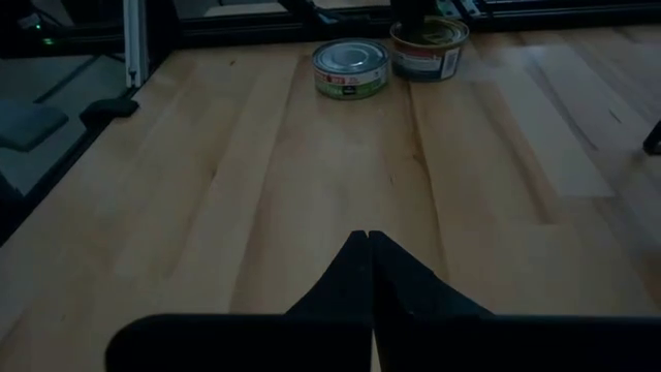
Need to know if the spot at x=125, y=286 is further from the camera than the spot at x=79, y=128. Reply YES or NO.
NO.
Need to know if the spot at x=490, y=233 is further from the camera than the spot at x=475, y=113. Reply YES or NO.
NO.
Need to know if the spot at x=548, y=47 is further from the camera than the spot at x=82, y=160. Reply YES or NO.
YES.
Find the distance between the spot at x=567, y=128 and the camera.
30.5 cm.
What's the length of the vector from the spot at x=79, y=128 to the spot at x=490, y=233?
42.7 cm.
